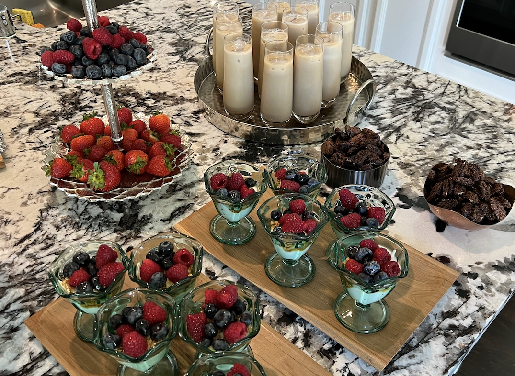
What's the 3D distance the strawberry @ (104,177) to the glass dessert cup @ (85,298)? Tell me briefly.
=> Just about 0.216 metres.
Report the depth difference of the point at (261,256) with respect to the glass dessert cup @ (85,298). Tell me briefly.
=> 0.146 metres more distance.
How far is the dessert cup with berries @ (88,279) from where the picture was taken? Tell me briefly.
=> 0.816 metres or so.
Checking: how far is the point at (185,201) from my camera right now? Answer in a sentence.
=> It's 1.033 metres away.
